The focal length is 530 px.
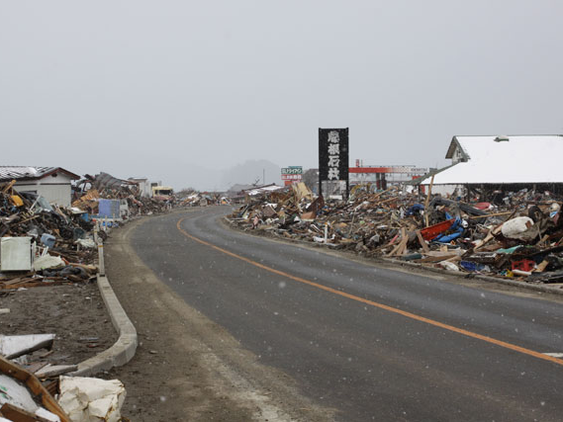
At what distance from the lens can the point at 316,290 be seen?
38.6ft

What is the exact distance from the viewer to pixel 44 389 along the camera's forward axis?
14.1 ft

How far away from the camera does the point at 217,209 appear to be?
71057 millimetres

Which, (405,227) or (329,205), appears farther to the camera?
(329,205)

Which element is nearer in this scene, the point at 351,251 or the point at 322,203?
the point at 351,251

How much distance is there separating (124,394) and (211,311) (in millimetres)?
5140

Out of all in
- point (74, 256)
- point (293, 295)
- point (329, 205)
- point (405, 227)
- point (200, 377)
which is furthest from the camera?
point (329, 205)

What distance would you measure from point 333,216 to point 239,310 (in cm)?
2151

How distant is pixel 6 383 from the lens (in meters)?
4.24

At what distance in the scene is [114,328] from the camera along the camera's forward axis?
829 cm

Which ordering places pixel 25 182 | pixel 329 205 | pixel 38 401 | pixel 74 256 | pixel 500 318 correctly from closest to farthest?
pixel 38 401, pixel 500 318, pixel 74 256, pixel 25 182, pixel 329 205

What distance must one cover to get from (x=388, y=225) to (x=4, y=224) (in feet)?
46.4

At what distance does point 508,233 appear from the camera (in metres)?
15.3

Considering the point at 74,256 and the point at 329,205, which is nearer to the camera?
the point at 74,256

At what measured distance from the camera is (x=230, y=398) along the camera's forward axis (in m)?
5.44

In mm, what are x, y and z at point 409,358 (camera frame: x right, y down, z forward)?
(1609, 1858, 6586)

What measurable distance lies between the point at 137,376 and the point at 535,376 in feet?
14.9

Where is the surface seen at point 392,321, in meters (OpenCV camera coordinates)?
(1.82, 1.82, 8.60)

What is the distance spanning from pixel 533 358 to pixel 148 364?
15.8 ft

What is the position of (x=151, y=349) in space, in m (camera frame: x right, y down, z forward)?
(-1.81, 1.93, 7.38)

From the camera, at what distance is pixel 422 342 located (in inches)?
287

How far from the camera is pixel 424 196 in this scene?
38.0 metres

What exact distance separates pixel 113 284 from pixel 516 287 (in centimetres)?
971
